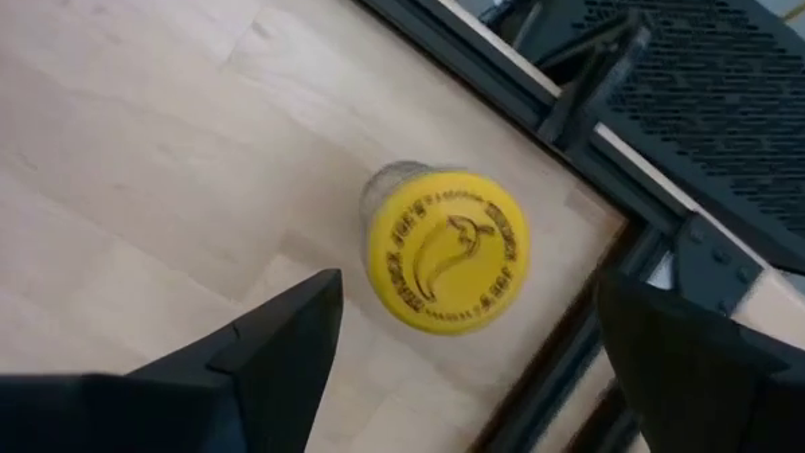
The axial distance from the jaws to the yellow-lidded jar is 1.9 centimeters.
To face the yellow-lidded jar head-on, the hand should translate 0.5 centimeters to the left and 0.6 centimeters up.
